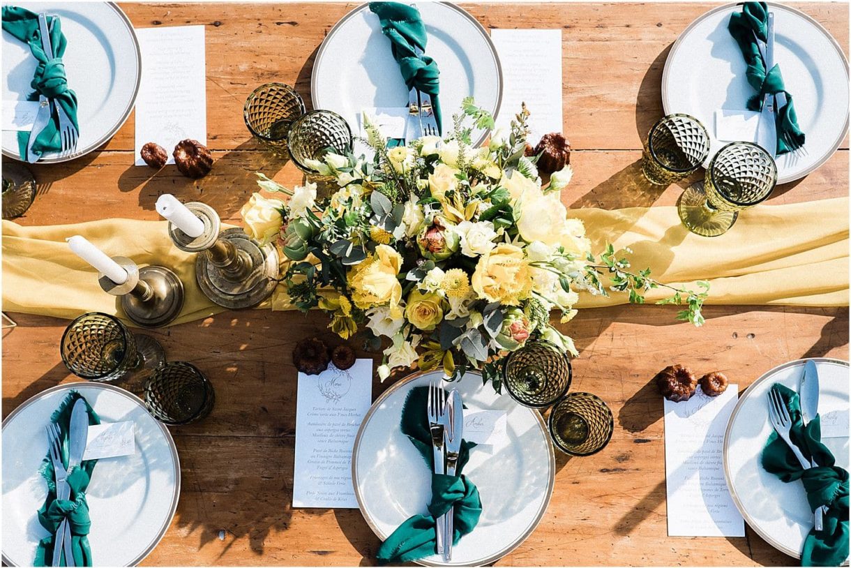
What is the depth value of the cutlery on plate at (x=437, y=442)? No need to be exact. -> Around 37 inches
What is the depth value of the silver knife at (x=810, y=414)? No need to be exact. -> Around 37 inches
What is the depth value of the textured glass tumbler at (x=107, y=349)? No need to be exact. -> Around 37 inches
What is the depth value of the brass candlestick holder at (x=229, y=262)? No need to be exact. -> Around 37 inches
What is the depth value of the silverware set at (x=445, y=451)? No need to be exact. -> Around 37 inches
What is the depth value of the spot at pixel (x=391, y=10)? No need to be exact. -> Around 39 inches
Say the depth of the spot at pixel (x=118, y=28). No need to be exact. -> Around 40 inches
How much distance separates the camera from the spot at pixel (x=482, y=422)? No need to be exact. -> Around 37 inches
